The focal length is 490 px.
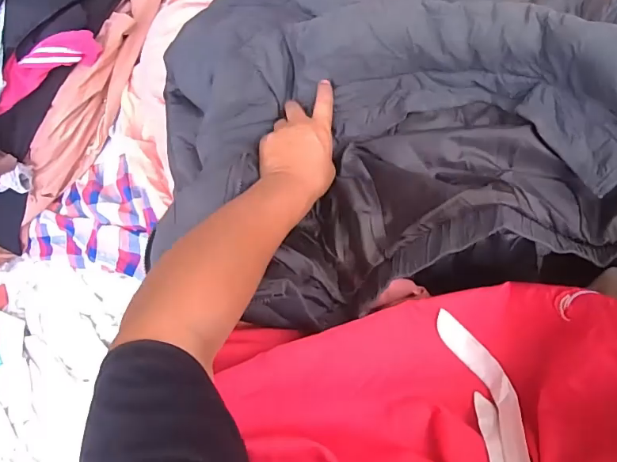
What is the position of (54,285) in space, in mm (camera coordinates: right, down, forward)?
(-655, 114, 1110)

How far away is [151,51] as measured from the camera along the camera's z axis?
2.725 feet

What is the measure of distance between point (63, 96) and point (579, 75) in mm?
914

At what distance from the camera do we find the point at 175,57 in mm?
664

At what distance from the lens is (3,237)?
116.6 cm

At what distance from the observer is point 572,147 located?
0.507 meters

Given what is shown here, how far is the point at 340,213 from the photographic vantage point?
0.609 metres

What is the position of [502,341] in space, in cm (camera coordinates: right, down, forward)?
(21.3, 12.2, 49.8)

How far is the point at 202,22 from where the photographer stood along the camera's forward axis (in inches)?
25.34

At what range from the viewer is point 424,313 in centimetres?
52.4

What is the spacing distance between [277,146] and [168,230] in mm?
154

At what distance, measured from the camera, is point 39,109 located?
0.894 meters

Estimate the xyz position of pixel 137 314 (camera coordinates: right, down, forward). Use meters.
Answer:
(-0.132, 0.058, 0.348)

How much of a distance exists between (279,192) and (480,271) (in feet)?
1.001

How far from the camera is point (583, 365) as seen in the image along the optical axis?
1.233 feet
